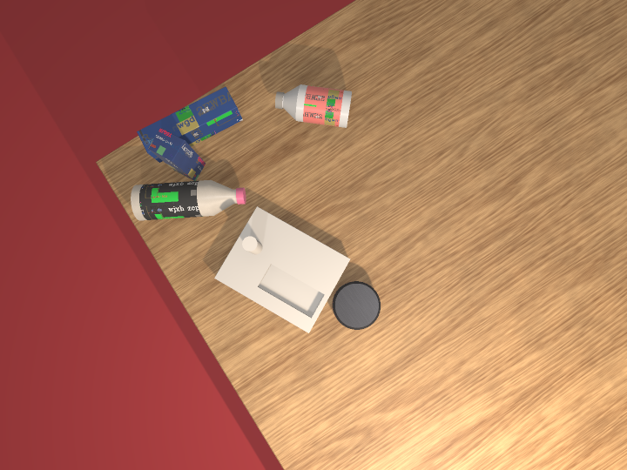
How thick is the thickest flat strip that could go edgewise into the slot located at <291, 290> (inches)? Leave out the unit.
2
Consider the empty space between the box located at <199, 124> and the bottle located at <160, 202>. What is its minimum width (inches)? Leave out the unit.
2
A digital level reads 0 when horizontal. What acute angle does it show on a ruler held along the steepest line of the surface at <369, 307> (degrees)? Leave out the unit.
0
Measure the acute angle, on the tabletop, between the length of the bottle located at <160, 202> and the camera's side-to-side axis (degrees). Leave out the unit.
4
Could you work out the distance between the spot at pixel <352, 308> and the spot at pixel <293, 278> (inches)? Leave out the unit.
5
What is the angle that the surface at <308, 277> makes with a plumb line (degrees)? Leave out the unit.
90
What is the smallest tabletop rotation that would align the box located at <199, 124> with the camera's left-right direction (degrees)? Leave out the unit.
28
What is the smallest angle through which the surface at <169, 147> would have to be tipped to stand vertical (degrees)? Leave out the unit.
90
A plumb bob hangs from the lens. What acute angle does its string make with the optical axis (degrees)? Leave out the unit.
7
